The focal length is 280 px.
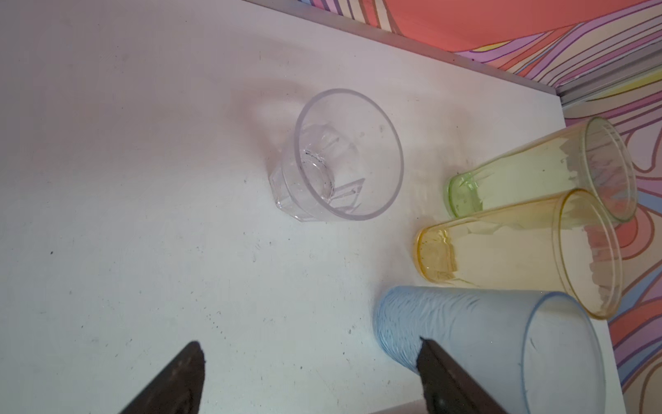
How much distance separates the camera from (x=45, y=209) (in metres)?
0.169

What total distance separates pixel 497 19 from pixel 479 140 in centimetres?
15.1

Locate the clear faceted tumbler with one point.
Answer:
(341,159)

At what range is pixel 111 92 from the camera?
0.196m

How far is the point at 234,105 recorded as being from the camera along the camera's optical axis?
0.789 ft

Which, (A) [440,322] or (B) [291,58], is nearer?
(A) [440,322]

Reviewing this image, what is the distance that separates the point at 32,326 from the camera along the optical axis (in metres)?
0.159

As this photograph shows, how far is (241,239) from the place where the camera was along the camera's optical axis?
0.744ft

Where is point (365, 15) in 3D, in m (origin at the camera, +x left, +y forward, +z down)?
(-0.043, 0.347, -0.225)

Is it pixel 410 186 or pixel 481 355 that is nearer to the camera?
pixel 481 355

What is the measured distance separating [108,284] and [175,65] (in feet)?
0.548

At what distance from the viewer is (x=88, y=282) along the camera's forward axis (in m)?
0.175

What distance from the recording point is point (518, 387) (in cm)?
15.0

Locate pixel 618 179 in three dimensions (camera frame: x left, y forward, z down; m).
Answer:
(-0.237, 0.246, -0.021)

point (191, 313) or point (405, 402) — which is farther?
point (405, 402)

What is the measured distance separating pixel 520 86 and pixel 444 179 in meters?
0.257

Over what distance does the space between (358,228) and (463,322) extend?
0.399 feet

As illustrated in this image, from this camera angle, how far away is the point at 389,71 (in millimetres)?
339
